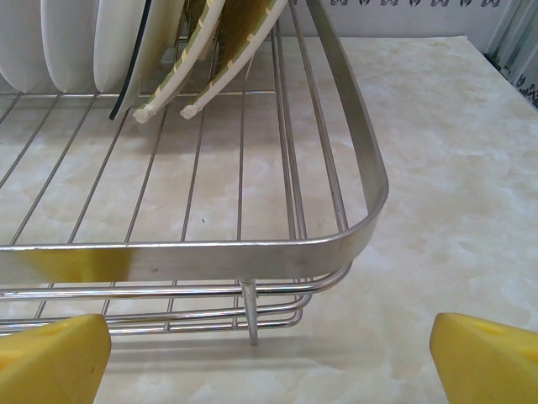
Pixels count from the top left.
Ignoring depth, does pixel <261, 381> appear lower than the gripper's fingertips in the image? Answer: Yes.
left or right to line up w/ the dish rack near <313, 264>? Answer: Looks like right.
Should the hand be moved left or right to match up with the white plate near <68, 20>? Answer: Hmm, left.
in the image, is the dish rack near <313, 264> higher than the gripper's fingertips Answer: Yes.
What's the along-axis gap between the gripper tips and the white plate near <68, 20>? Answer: I'd say 17.0 centimeters.
